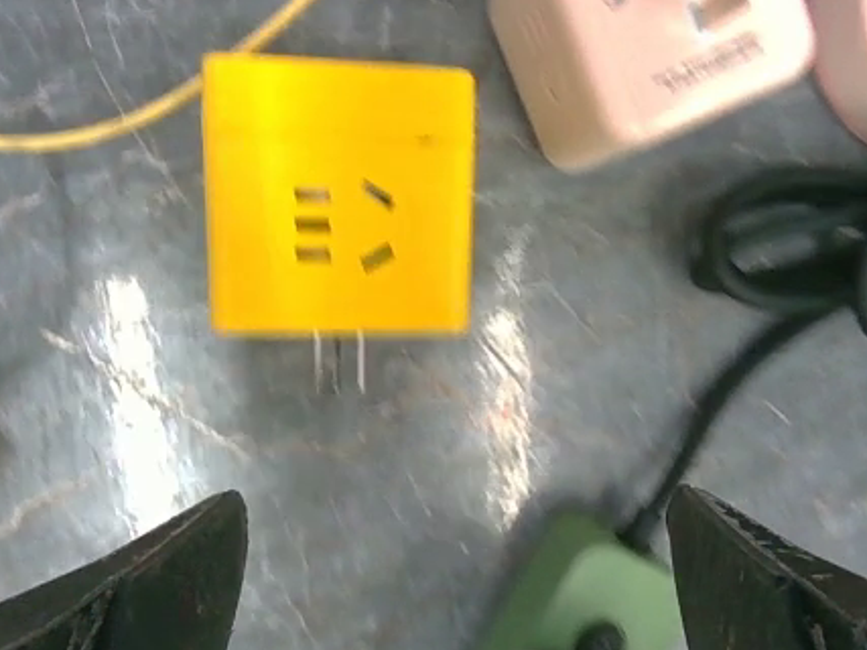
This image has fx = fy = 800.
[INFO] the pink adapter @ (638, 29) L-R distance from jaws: right: 1.6 inches
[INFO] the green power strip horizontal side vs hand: right
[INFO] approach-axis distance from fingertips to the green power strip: 1.4 inches
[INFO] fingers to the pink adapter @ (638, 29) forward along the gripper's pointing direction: 3.9 inches
